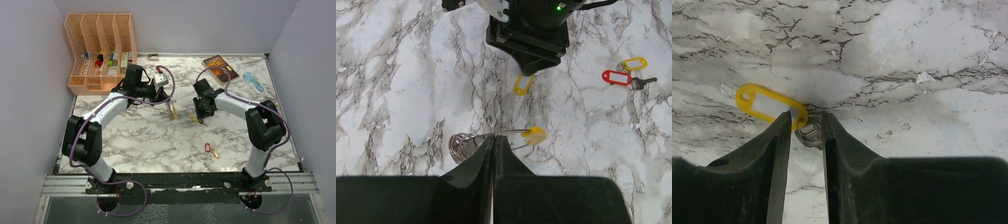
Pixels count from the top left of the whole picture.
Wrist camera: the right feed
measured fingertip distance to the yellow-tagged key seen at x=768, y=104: 27mm
